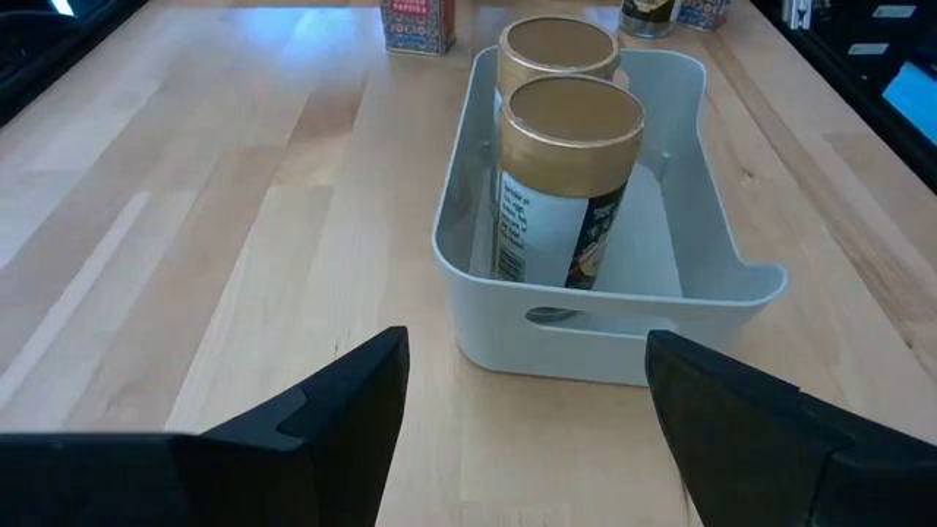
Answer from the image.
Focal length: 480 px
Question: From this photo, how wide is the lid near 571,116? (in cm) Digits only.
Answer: 5.4

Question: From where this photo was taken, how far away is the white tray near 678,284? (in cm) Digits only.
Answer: 27.4

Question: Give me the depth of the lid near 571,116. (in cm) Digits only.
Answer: 18.9

